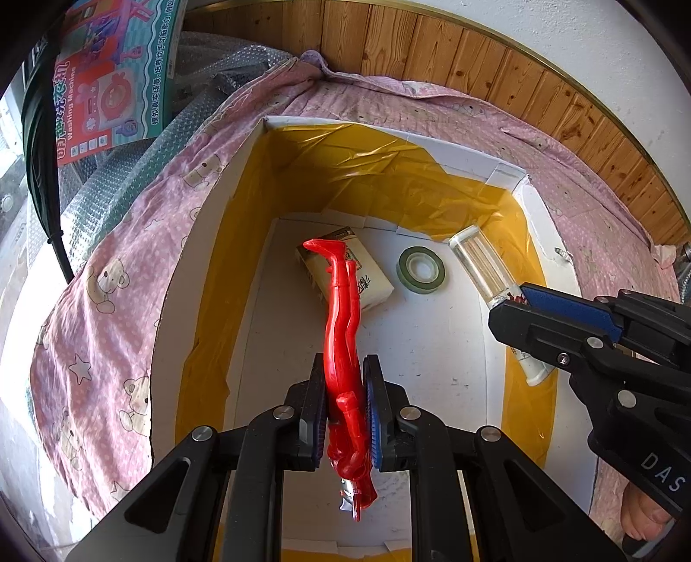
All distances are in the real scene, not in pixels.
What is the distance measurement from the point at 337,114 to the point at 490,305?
0.383 metres

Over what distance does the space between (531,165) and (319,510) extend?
25.12 inches

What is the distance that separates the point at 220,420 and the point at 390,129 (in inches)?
9.53

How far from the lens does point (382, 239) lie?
0.851 ft

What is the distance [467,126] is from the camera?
404mm

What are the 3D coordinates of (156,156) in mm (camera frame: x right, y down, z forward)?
(-284, -206, 284)

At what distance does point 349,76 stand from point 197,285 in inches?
20.85

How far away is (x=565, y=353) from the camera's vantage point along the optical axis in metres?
0.069

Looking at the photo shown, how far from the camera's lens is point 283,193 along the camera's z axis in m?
0.230

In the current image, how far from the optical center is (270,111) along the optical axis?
0.355 m

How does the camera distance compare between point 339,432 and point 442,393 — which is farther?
point 442,393

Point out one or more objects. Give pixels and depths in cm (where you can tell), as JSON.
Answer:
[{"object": "tape roll", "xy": [421, 270], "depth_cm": 25.0}, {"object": "pack", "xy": [372, 281], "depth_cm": 21.8}, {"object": "box", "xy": [458, 151], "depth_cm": 17.4}, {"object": "pink bear-print cover", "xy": [108, 260]}]

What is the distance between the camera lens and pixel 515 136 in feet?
1.387

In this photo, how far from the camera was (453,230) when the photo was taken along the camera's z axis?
0.257 meters

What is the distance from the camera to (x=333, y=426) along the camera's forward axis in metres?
0.098

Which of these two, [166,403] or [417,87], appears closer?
[166,403]

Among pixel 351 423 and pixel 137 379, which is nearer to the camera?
pixel 351 423

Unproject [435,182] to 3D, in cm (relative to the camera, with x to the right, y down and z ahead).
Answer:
(7.8, -9.5, 20.6)
